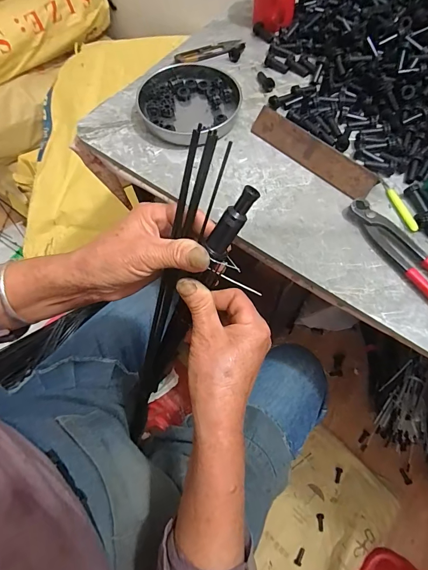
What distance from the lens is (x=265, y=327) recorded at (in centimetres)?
28.2

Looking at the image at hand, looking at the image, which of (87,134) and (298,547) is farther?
(298,547)

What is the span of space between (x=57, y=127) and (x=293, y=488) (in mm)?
1269

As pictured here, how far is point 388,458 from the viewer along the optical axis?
38.35 inches

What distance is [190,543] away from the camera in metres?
0.25

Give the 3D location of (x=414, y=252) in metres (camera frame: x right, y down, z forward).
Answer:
(0.227, -0.037, 0.364)

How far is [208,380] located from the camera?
0.851 feet

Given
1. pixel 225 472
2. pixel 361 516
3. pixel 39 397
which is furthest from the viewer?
pixel 361 516

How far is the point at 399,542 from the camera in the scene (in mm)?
896

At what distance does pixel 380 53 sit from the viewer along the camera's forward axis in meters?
0.48

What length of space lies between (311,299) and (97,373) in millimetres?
817

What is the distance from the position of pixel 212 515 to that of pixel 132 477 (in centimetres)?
15.3

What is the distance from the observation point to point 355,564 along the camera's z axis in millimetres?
863

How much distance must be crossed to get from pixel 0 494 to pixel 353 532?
98.3 cm

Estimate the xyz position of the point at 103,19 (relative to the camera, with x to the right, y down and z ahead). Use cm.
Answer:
(-36.4, -89.2, 113.9)

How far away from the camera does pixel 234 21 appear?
1.924 feet

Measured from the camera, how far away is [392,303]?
35.1cm

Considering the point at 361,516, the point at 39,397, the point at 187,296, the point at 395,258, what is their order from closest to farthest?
1. the point at 187,296
2. the point at 395,258
3. the point at 39,397
4. the point at 361,516

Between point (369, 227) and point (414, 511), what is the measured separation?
3.094ft

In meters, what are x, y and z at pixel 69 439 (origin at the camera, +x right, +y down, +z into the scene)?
(-0.148, 0.159, 0.367)

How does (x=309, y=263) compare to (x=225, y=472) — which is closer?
(x=225, y=472)

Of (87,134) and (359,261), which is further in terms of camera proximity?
(87,134)

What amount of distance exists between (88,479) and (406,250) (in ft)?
1.33
